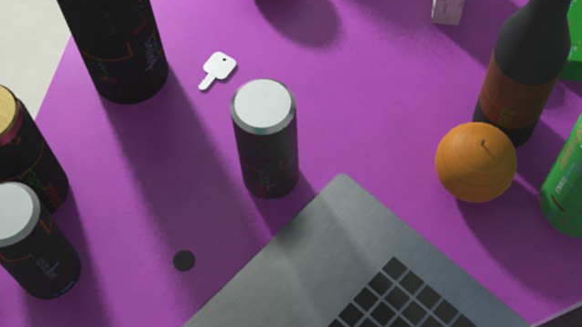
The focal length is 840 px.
Input: Tell me how far it is between the spot at pixel [260, 152] and the can @ [25, 239]. Report lengths in millimeters. Number only.
Output: 193
Input: How far off is the spot at pixel [8, 173] from the spot at pixel [30, 160], in millimeters? Number only.
Output: 20
Input: Along the viewing direction, how far away is the can @ [25, 239], in millimeters? Number only.
Output: 631
Input: between the spot at pixel [78, 24] and the spot at pixel [422, 15] which is further from camera
Output: spot at pixel [422, 15]
Input: Give the depth of the spot at pixel [30, 160] relative to the camera. Report lengths in millimeters. Number only.
Output: 694
Input: What is the Euclidean distance between the spot at pixel [382, 282] and the spot at pixel [78, 24], in millimeters? Number only.
Output: 342
Input: From the camera, how far is the spot at pixel [512, 125], in millimeters? Number only.
Output: 754
